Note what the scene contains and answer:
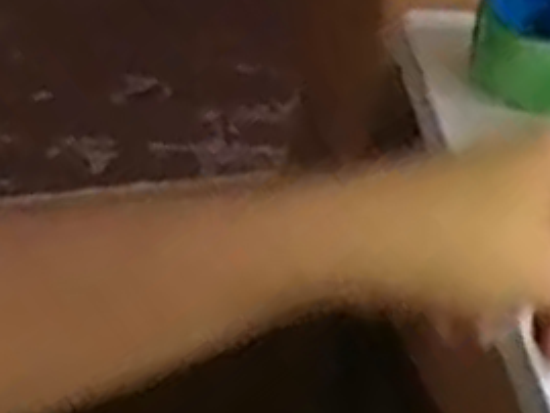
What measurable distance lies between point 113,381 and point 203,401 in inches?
27.69

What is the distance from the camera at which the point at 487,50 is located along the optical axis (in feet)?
3.32

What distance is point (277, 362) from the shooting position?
3.671 feet

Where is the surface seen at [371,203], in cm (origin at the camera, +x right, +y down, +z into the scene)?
(3.0, -0.1, 42.1)

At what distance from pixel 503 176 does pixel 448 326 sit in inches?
2.01

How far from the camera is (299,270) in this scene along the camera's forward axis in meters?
0.42

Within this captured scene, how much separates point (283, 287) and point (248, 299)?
1.1 cm

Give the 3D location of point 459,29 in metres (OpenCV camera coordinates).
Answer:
(0.141, -0.135, 1.036)

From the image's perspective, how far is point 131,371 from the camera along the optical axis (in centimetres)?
41.9

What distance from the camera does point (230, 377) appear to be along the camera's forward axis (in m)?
1.12

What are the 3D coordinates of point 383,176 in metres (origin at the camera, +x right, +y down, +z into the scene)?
(0.034, -0.009, 0.423)

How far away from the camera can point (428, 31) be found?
1044mm

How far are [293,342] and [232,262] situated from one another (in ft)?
2.37

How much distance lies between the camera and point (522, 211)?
0.44 meters

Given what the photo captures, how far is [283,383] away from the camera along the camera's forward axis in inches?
44.01

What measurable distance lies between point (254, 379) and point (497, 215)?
0.70 meters

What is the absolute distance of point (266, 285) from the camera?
41.6 cm
